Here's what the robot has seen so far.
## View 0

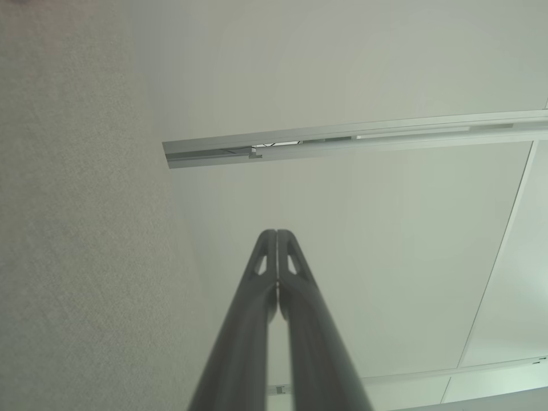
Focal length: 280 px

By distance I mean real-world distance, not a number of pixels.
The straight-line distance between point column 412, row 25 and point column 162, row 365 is 64 centimetres.
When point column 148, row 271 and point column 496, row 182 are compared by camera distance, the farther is point column 496, row 182.
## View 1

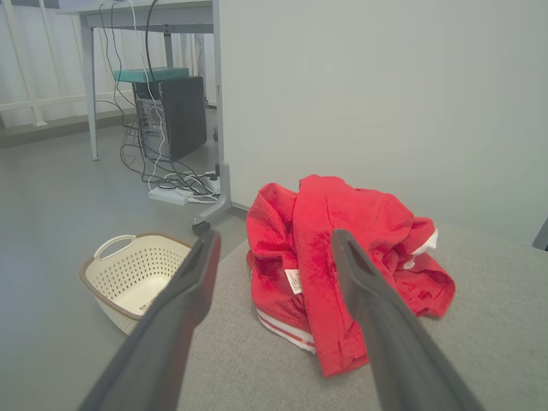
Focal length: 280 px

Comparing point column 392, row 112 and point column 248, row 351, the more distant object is point column 392, row 112.
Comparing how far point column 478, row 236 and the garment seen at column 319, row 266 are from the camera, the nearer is the garment seen at column 319, row 266.
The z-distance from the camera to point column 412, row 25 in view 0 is 48 centimetres.
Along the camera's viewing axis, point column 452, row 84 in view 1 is 62 centimetres out.
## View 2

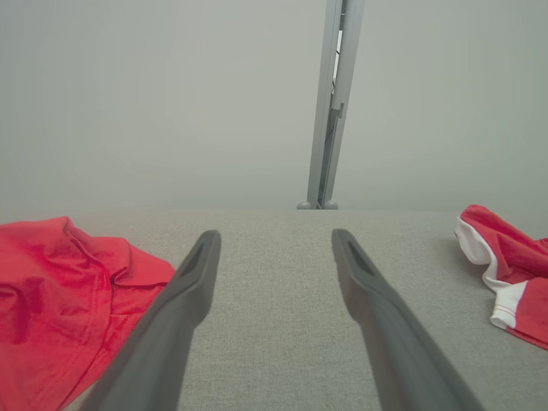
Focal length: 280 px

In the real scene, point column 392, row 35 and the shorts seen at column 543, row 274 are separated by 56 centimetres, point to point.
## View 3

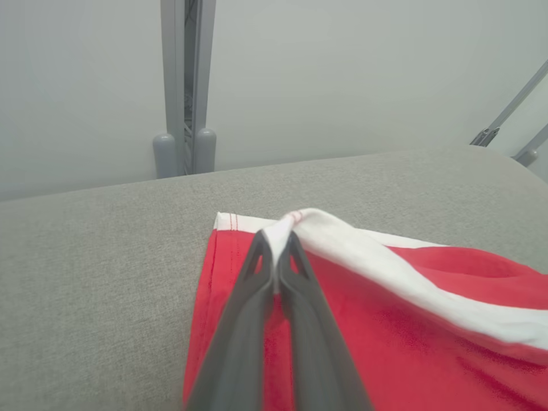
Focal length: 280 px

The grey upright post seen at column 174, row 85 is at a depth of 46 centimetres.
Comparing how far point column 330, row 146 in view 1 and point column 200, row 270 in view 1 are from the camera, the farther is point column 330, row 146 in view 1.
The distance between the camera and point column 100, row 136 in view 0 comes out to 23 centimetres.
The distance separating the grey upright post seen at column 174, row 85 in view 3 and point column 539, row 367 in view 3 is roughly 54 centimetres.
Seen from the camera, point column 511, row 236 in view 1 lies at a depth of 66 centimetres.
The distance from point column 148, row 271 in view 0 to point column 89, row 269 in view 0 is 9 centimetres.
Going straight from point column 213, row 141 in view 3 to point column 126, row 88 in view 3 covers 18 centimetres.
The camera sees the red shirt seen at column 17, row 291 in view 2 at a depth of 21 centimetres.
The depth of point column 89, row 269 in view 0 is 20 centimetres.
